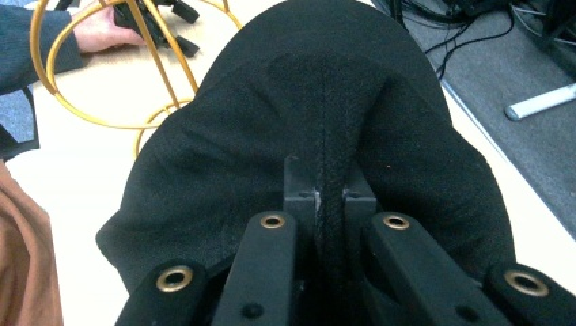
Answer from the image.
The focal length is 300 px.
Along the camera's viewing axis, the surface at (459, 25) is 1.48 metres out.
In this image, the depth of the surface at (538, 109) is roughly 1.25 metres.
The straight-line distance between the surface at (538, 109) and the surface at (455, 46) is 0.45 metres.
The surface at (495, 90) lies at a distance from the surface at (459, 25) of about 0.41 metres.
